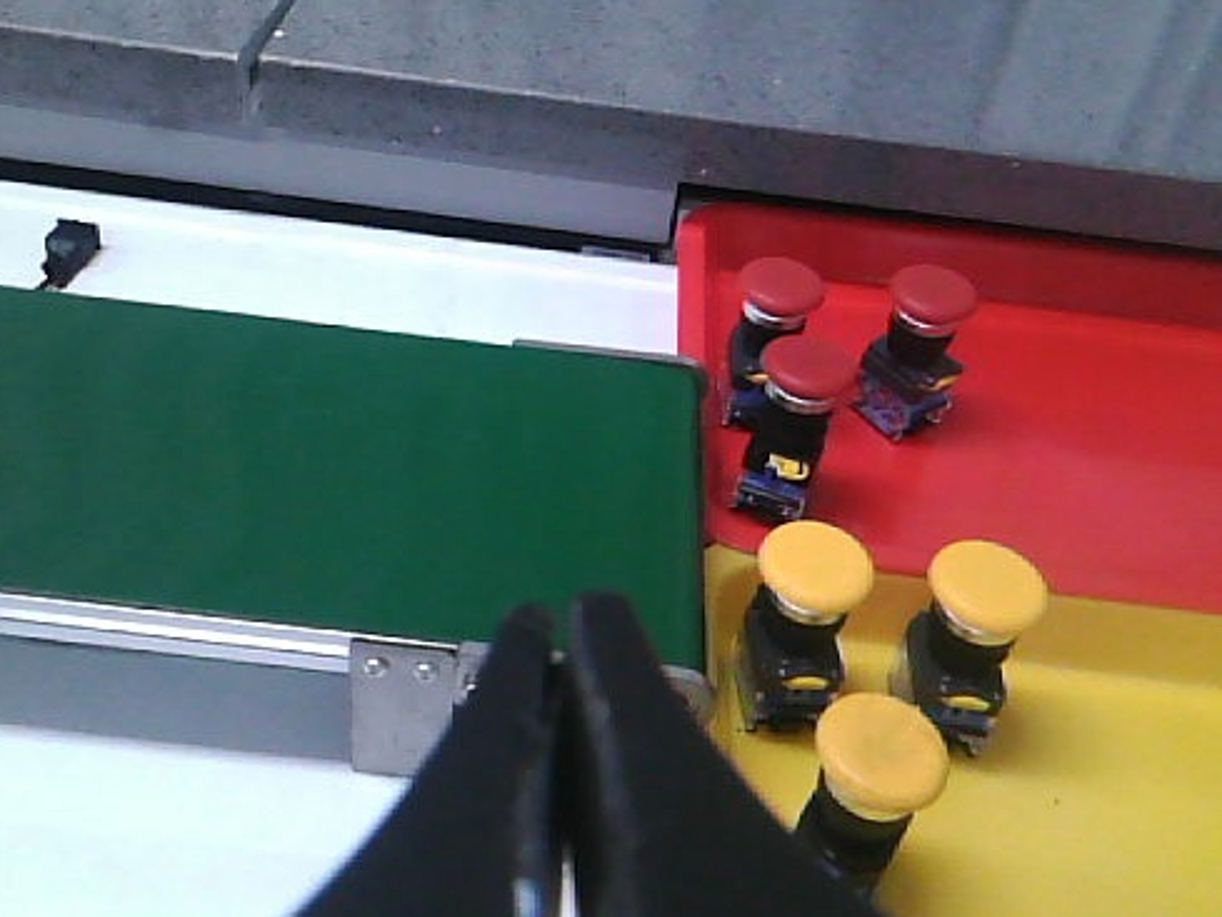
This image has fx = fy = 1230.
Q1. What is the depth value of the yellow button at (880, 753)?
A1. Seen from the camera, the yellow button at (880, 753) lies at a depth of 35.4 centimetres.

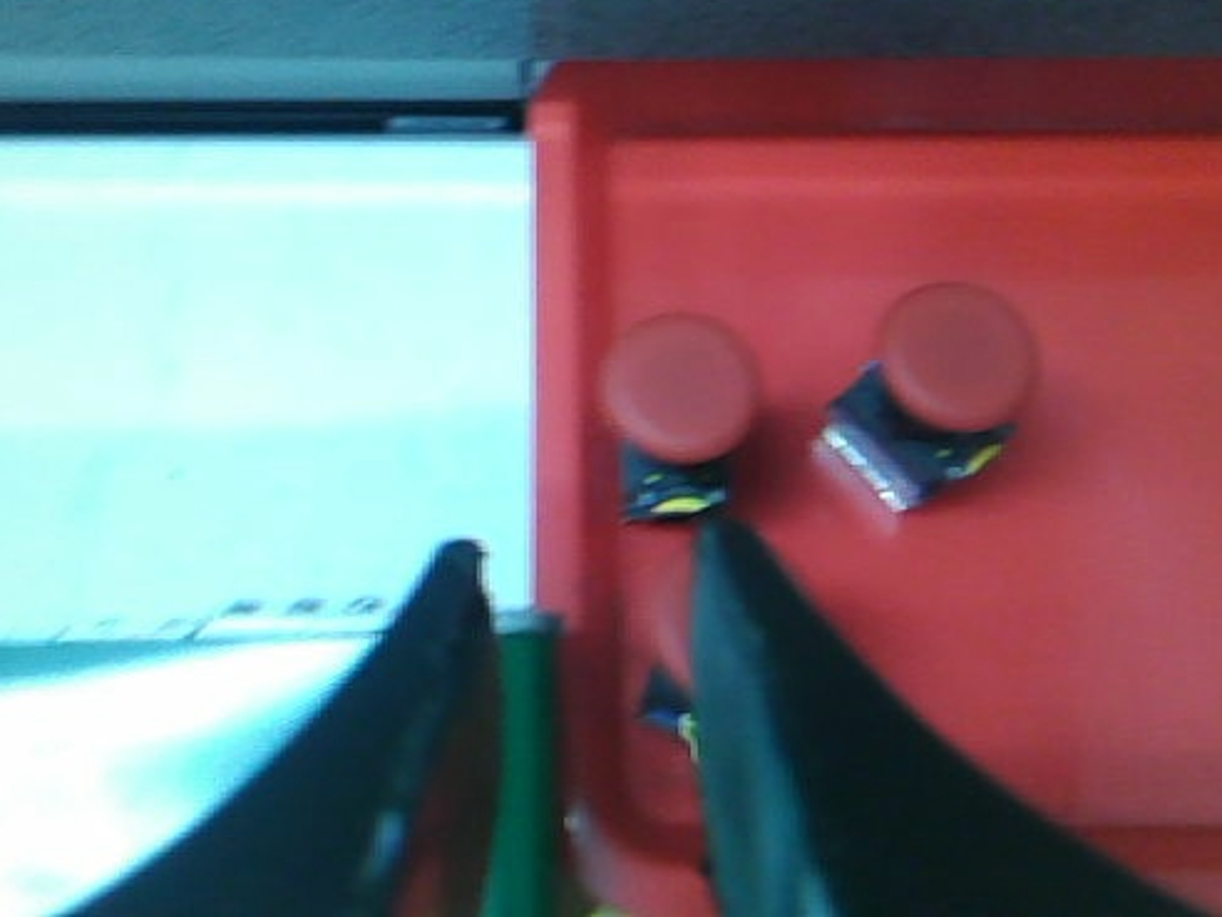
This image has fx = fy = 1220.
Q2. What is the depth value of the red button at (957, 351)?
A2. Seen from the camera, the red button at (957, 351) lies at a depth of 29.4 centimetres.

